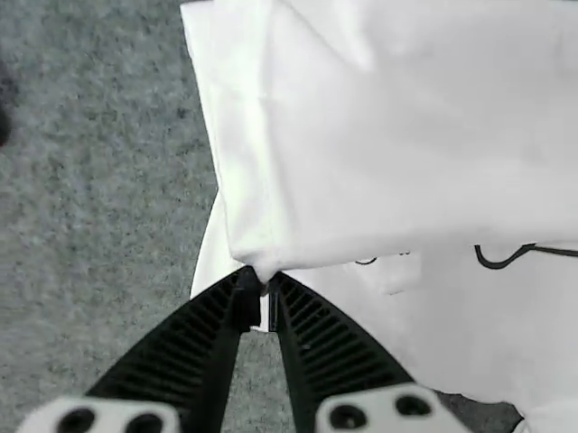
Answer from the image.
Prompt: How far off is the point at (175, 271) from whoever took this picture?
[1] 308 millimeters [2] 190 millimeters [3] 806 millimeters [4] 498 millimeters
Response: 2

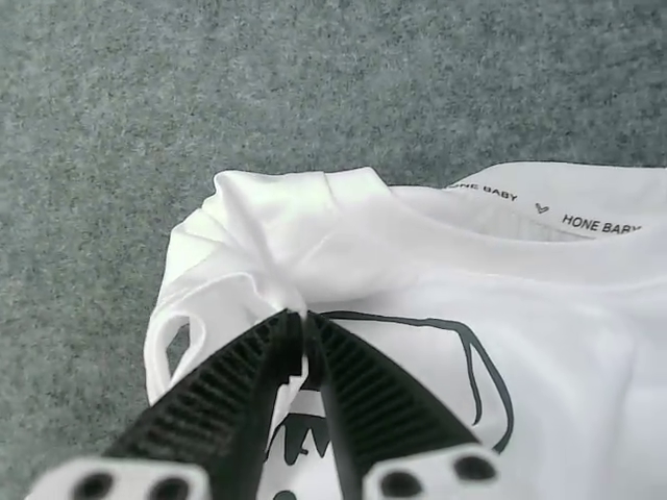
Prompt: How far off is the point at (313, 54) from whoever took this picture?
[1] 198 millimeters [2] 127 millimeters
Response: 1

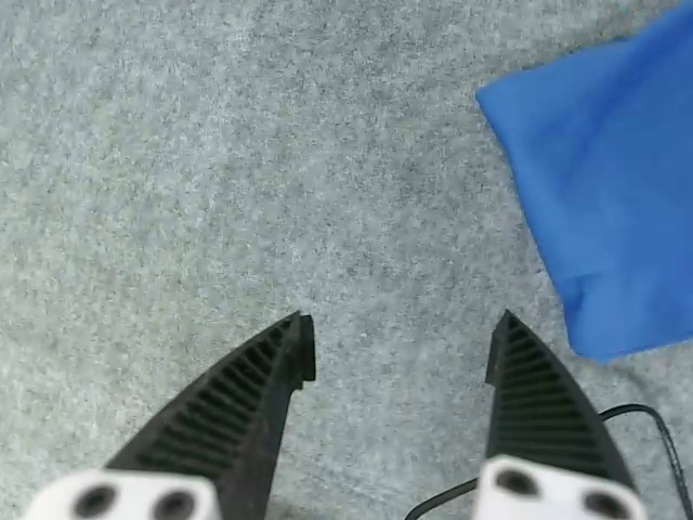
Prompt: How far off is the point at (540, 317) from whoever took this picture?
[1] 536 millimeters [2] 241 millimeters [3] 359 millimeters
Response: 2

